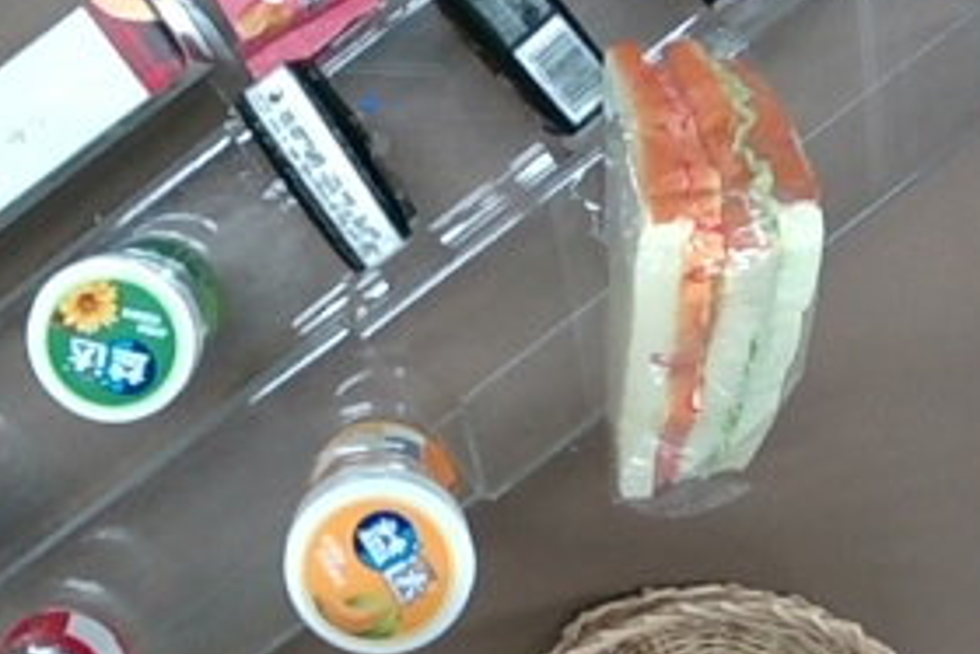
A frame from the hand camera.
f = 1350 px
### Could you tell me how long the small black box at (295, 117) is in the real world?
~7.2 centimetres

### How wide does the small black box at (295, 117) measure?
~3.0 centimetres

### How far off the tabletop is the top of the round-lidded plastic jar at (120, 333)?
~17.0 centimetres

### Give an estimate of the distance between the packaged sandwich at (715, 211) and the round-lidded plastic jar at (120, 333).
~19.5 centimetres

